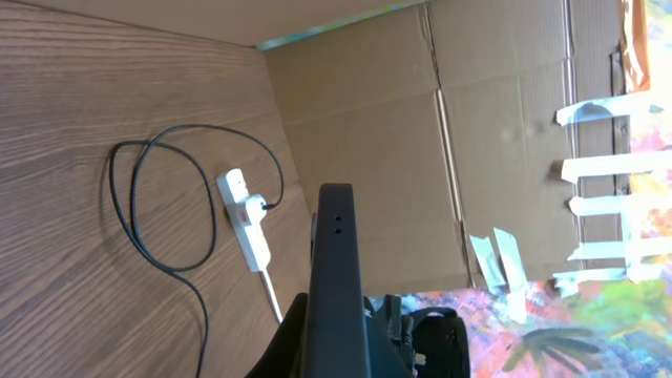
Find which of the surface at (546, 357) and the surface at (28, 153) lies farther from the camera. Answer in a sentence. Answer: The farther one is the surface at (546, 357).
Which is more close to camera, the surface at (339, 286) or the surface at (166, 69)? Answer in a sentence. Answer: The surface at (339, 286) is nearer.
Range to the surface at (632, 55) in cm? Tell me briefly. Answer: About 79.4 centimeters from the camera.
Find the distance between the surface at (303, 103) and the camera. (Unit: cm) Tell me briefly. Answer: Close to 96.5 centimeters.
